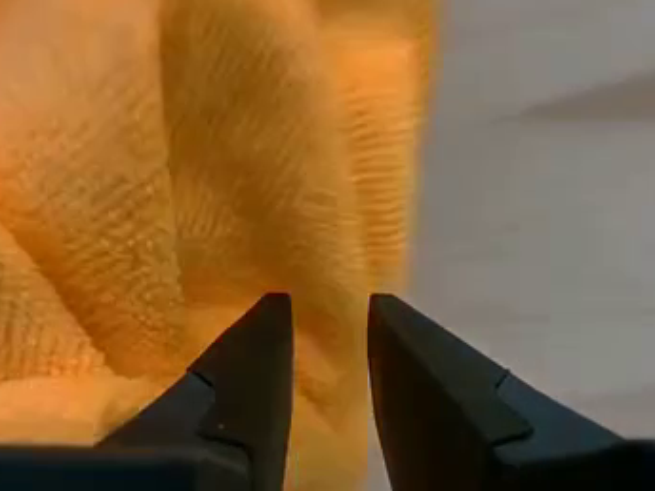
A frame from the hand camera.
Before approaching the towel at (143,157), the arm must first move 32 millimetres to the left and 31 millimetres up.
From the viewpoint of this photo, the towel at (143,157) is 100 millimetres away.
